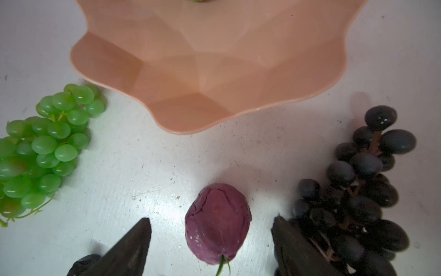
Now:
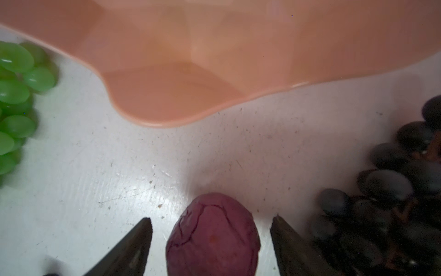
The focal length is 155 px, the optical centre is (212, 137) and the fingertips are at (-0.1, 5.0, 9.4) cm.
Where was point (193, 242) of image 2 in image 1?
[203, 211]
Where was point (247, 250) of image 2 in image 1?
[239, 216]
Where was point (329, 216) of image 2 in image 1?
[306, 200]
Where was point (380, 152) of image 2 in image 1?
[339, 149]
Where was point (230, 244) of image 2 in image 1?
[228, 212]
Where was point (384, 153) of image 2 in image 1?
[342, 150]
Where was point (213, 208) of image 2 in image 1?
[216, 190]
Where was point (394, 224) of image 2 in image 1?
[346, 198]
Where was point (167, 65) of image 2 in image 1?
[184, 96]
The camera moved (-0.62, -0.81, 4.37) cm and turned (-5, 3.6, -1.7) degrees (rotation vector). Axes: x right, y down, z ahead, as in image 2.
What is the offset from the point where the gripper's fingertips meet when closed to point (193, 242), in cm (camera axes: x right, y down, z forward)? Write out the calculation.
In image 1: (203, 211)
Lens distortion: small
With the camera's turn undone = (203, 211) rotated by (5, -3.6, 1.7) degrees = (192, 195)
Shift in y = 195 - 242 = -47 px
Pixels from centre = 195 - 137 = 58 px
Depth = (focal length * move down - pixels from centre * move ahead) / shift = (155 * (-0.81) - 58 * 4.37) / (-47) = (-125.55 - 253.46) / (-47) = -379.01 / (-47) = 8.1 cm
Right of the camera: about -1.0 cm
Down from the camera: about 5.1 cm
From the fingertips = (right, down, depth) - fingertips = (-1.0, 5.1, 8.1) - (-0.1, 5.0, 9.4) = (-0.9, 0.1, -1.3) cm
Is that point where the fingertips would close? yes
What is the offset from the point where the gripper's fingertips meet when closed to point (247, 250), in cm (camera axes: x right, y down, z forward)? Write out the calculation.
In image 1: (239, 216)
Lens distortion: small
With the camera's turn undone = (239, 216) rotated by (5, -3.6, 1.7) degrees = (226, 200)
Shift in y = 200 - 250 = -50 px
Pixels from centre = 200 - 137 = 63 px
Depth = (focal length * move down - pixels from centre * move ahead) / shift = (155 * (-0.81) - 63 * 4.37) / (-50) = (-125.55 - 275.31) / (-50) = -400.86 / (-50) = 8.0 cm
Right of the camera: about 1.8 cm
Down from the camera: about 5.5 cm
From the fingertips = (right, down, depth) - fingertips = (1.8, 5.5, 8.0) - (-0.1, 5.0, 9.4) = (1.9, 0.5, -1.4) cm
Is that point where the fingertips would close? yes
